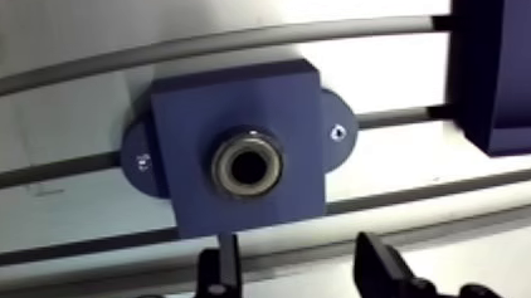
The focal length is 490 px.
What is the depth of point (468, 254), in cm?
27.7
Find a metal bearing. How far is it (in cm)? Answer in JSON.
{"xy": [247, 162], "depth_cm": 21.7}
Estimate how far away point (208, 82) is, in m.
0.21
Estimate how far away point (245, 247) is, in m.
0.28
